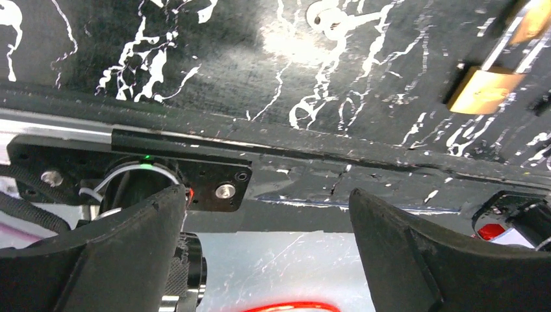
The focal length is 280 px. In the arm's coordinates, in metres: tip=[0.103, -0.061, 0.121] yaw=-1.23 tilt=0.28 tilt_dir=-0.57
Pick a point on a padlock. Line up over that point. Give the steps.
Padlock: pixel (488, 84)
Spot straight below the gripper: (237, 94)
Error right in the image ≈ 0.236 m
Error up in the image ≈ -0.006 m (measured in the arm's xy plane; from this camera angle, the point appears above the landing spot)
Image right, in the arm's axes = (cos(yaw), sin(yaw)) = (cos(-1.23), sin(-1.23)) = (0.334, -0.942)
Image up, in the arm's axes = (-sin(yaw), cos(yaw)) = (0.942, 0.334)
Move = error right × image right + error up × image up = 0.236 × (0.334, -0.942) + (-0.006) × (0.942, 0.334) = (0.073, -0.224) m
New position = tip + move = (0.103, -0.061) + (0.073, -0.224) = (0.176, -0.285) m
Distance to move = √(0.073² + (-0.224)²) = 0.236 m
Lined up before moving (within 0.02 m)? 0.236 ≥ 0.02, so no
